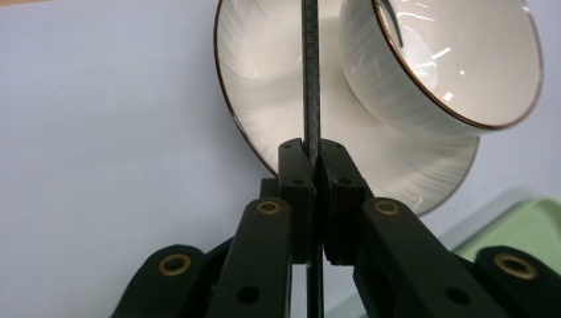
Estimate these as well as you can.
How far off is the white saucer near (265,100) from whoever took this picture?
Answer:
17 cm
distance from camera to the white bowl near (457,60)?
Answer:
19 cm
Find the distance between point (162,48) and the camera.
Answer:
16 cm
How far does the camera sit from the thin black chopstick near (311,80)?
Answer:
10 cm
